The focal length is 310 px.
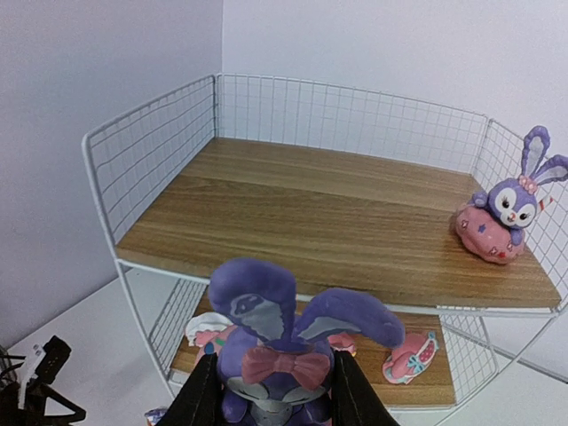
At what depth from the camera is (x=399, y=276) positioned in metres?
0.159

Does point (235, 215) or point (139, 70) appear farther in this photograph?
point (139, 70)

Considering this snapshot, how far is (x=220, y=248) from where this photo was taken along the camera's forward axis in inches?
6.61

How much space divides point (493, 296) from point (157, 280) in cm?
68.4

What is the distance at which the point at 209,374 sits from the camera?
0.077m

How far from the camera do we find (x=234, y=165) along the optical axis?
25.8 cm

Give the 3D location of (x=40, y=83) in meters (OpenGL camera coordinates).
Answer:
(-0.406, 0.222, -0.379)

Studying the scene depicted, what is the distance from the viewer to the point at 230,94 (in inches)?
29.36

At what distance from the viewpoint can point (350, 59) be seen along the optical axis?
52.5cm

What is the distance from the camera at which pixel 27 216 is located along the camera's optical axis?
0.444m

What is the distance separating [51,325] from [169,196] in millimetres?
590

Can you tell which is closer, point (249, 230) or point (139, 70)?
point (249, 230)

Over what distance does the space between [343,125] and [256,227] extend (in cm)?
47.6

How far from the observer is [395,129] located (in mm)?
536

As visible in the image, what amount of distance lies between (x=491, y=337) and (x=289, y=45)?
0.803 meters

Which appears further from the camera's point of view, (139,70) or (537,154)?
(139,70)

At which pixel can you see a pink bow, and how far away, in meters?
(286, 365), 0.074 meters

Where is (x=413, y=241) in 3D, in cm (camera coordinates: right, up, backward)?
(8.8, -1.8, -18.5)
